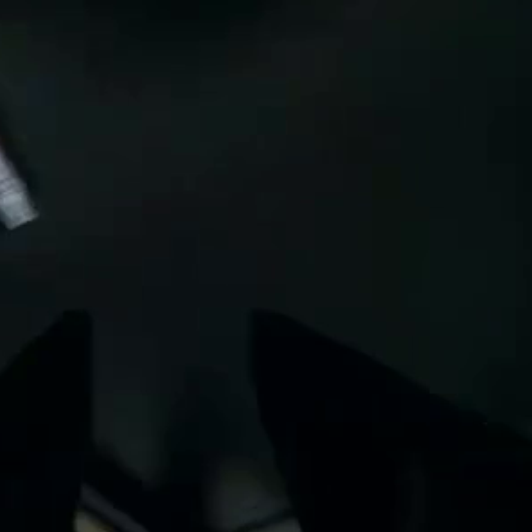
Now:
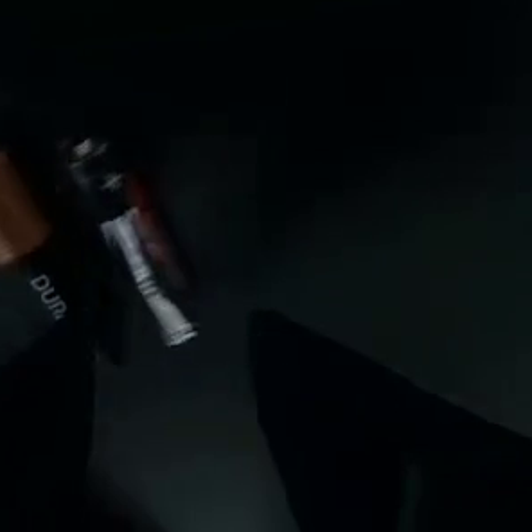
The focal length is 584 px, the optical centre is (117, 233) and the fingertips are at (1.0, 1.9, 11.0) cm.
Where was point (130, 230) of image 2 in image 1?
out of view
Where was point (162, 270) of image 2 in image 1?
[10, 179]
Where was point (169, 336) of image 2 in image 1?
[11, 220]
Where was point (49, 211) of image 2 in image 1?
out of view
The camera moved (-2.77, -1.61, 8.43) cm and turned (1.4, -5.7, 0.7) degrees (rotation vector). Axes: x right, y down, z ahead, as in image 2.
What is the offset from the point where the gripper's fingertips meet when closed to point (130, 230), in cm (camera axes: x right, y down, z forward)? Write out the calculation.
Same point in image 1: out of view, so can't triangulate
Depth ~ 10.8 cm
Right of the camera = (x - centre x) * depth / focal length = (130 - 117) * 10.8 / 584 = 0.2 cm
Down from the camera = (y - centre y) * depth / focal length = (230 - 233) * 10.8 / 584 = -0.1 cm
Offset = (right, down, depth) - fingertips = (0.2, -0.1, 10.8) - (1.0, 1.9, 11.0) = (-0.8, -2.0, -0.2) cm
If I closed now, would that point be between the fingertips? no
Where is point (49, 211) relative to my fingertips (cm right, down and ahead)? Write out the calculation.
Same point in image 1: out of view, so can't triangulate
Depth ~ 11.1 cm
Right of the camera = (x - centre x) * depth / focal length = (49 - 117) * 11.1 / 584 = -1.3 cm
Down from the camera = (y - centre y) * depth / focal length = (211 - 233) * 11.1 / 584 = -0.4 cm
Offset = (right, down, depth) - fingertips = (-1.3, -0.4, 11.1) - (1.0, 1.9, 11.0) = (-2.3, -2.3, 0.1) cm
If I closed now, would that point be between the fingertips? no
